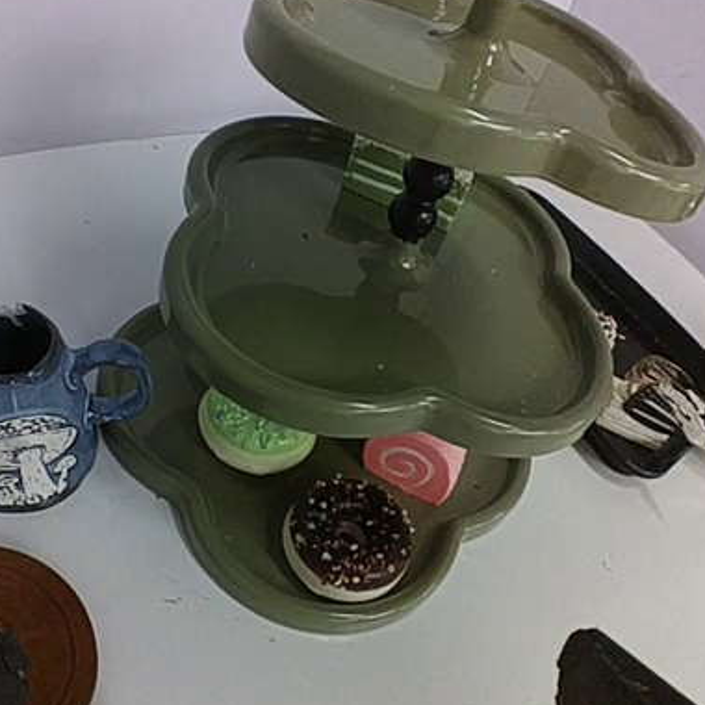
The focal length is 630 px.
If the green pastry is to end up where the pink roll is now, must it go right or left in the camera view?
right
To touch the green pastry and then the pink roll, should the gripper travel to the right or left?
right
